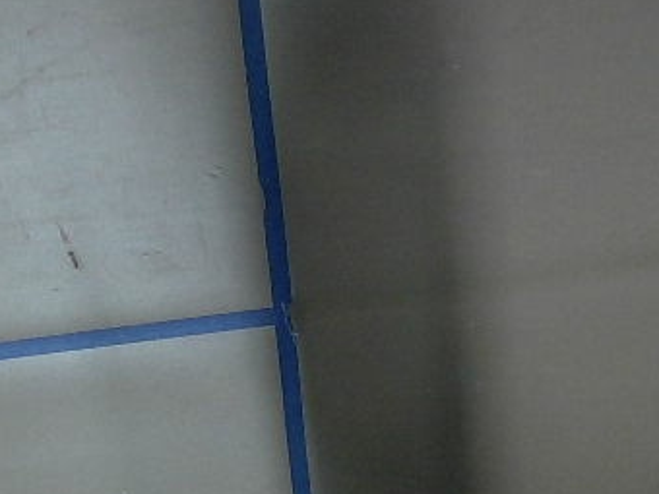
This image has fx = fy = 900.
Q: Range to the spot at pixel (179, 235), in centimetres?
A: 44.1
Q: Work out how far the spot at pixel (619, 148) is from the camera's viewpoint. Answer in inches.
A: 17.9
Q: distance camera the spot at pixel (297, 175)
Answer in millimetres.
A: 439
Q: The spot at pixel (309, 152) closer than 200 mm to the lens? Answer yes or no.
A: no
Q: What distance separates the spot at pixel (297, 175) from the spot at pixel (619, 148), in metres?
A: 0.156
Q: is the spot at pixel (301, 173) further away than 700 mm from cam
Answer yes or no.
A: no
